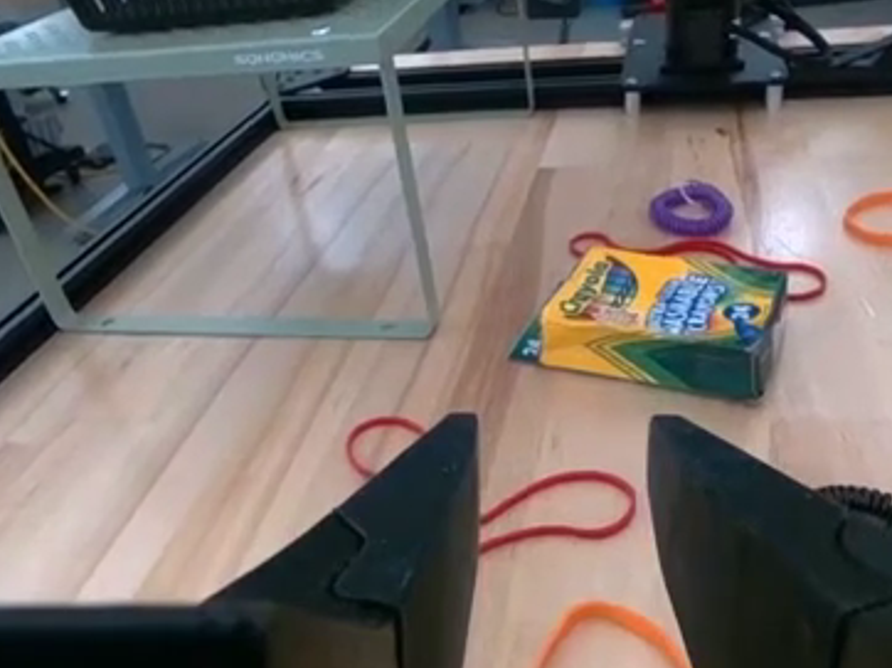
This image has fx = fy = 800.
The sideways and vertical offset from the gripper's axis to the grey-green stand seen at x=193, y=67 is 0.142 metres to the left and 0.040 metres up.
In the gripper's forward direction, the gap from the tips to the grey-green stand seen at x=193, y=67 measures 0.264 metres.
